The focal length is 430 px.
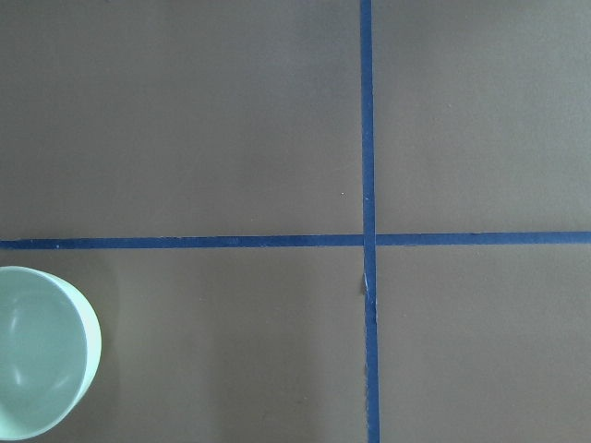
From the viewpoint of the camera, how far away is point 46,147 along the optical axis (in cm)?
41.0

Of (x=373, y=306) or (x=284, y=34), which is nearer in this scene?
(x=373, y=306)

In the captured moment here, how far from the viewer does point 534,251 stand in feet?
1.176

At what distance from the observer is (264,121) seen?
0.390 m

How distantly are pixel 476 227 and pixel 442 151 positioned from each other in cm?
7.1

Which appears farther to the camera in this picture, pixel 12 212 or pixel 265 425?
pixel 12 212

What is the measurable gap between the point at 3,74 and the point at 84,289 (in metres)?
0.230

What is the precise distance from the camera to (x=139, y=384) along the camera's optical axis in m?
0.384

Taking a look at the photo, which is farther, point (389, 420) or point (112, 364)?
point (112, 364)

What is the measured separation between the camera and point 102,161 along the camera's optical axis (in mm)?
403

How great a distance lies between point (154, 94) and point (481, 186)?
0.308 m

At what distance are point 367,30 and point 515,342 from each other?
0.983 feet

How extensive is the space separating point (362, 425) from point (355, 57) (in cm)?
32.3

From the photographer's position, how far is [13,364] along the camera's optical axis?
1.274 ft

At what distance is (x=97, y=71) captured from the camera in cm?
41.0

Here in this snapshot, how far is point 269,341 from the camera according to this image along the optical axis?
14.76 inches

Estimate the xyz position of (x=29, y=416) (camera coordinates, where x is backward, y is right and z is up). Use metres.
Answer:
(-0.360, -0.227, -0.167)

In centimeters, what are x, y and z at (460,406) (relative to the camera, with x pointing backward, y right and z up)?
(-35.5, 13.6, -15.5)

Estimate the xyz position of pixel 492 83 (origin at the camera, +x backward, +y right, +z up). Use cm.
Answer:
(-37.2, 17.1, 11.9)

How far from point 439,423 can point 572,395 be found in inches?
4.32

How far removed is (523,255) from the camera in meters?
0.359
